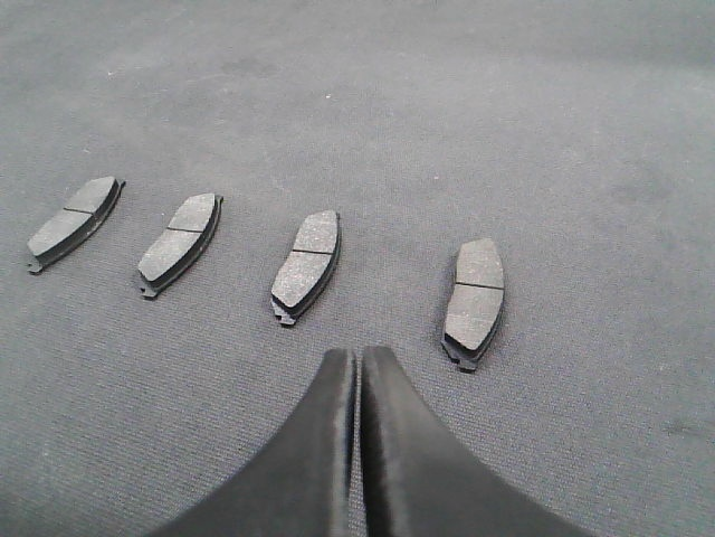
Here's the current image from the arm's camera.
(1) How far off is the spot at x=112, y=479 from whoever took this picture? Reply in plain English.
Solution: Around 12.5 inches.
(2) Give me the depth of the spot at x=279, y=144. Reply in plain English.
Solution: It's roughly 21.0 inches from the lens.
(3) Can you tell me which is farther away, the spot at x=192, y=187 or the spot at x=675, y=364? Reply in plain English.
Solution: I think the spot at x=192, y=187.
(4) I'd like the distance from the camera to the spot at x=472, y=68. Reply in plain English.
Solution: It's roughly 24.1 inches from the lens.
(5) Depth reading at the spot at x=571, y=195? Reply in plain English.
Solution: About 17.8 inches.
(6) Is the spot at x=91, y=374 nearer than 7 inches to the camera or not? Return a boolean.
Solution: False
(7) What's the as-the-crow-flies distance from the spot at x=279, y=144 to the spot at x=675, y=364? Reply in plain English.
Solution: It comes to 14.7 inches.
